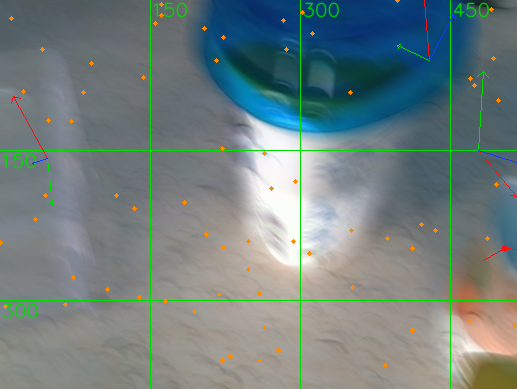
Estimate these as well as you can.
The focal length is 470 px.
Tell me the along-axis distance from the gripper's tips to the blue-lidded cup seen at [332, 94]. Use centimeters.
6.6
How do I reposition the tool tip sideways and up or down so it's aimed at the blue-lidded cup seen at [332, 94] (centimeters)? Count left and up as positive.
(-3.0, 4.2)
